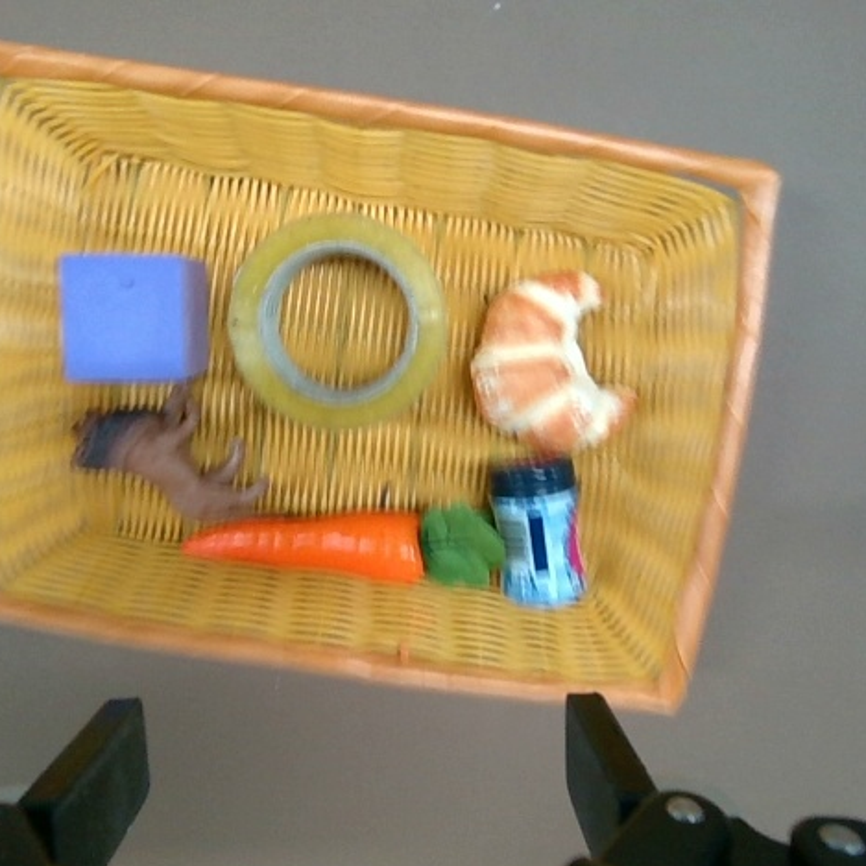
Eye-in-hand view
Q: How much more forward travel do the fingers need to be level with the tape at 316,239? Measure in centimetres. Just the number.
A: 21.8
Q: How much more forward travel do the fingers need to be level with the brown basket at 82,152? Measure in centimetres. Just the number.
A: 24.7
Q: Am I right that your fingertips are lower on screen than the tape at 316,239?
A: yes
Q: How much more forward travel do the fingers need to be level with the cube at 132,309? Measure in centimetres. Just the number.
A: 20.3
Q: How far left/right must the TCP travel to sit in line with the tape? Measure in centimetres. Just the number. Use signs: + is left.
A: 3.2
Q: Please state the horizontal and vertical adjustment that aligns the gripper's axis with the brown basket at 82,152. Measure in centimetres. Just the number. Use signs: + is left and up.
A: [16.2, 19.2]
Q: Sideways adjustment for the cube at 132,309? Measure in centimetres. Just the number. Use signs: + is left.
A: 12.2
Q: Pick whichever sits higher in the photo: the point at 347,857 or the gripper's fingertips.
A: the gripper's fingertips
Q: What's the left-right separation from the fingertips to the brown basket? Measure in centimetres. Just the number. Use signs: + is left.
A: 16.2
